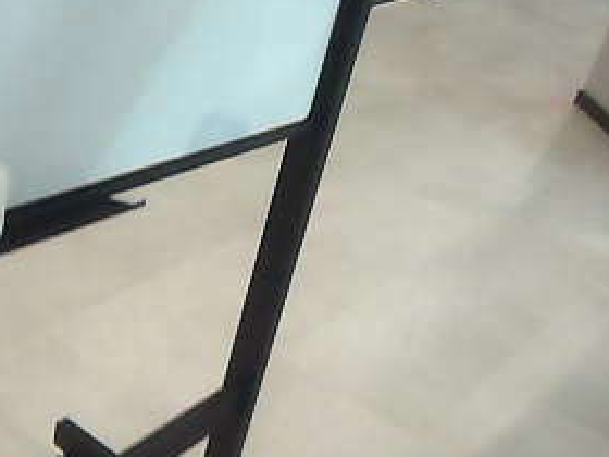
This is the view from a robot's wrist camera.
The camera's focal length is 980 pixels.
Q1. What is the distance between the camera and pixel x=166, y=218? Tell me briefly.
A1. Close to 7.2 feet.

Q2. Quick sanity check: pixel x=96, y=340 more than 9 feet out from the camera? Return a boolean.
A2. false

Q3. What distance is there between pixel x=166, y=218 and pixel x=131, y=92? Tell me briefly.
A3. ~4.9 feet

Q4. i need the depth for pixel x=46, y=299
Tell me briefly.
A4. I'd estimate 5.9 feet.

Q5. Determine whether pixel x=131, y=92 is located at a distance greater than 4 feet from the camera. Return a boolean.
A5. false

Q6. Estimate the camera's range to pixel x=594, y=38. Tell me briefly.
A6. 15.2 feet, roughly.

Q7. Is the separation between pixel x=144, y=249 and the camera under 4 feet? Return a boolean.
A7. false

Q8. Estimate how far from the lens pixel x=53, y=179 is. Tell me briefly.
A8. Around 2.3 feet.

